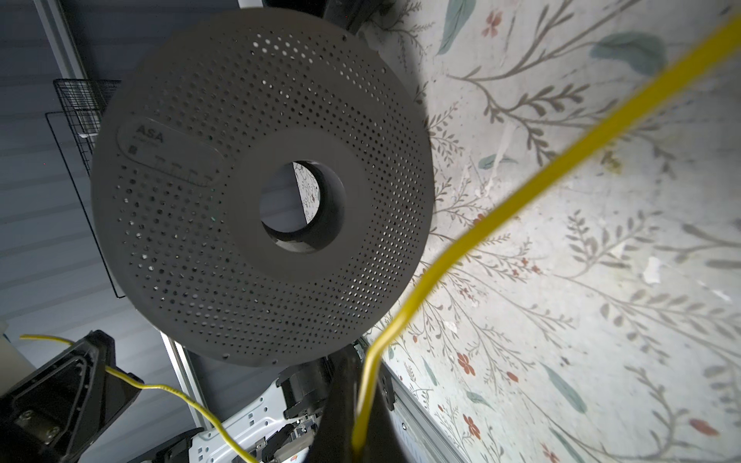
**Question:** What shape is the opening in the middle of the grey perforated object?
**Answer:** The opening is round.

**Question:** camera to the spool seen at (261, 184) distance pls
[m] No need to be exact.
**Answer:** 0.15 m

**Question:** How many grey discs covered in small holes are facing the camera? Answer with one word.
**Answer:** One

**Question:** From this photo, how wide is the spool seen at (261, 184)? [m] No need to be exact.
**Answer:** 0.20 m

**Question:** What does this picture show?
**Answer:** A grey perforated spool labelled ASA sits by a surface with a floral pattern, with a yellow cable-like strand in the foreground and robotic-looking parts near the bottom.

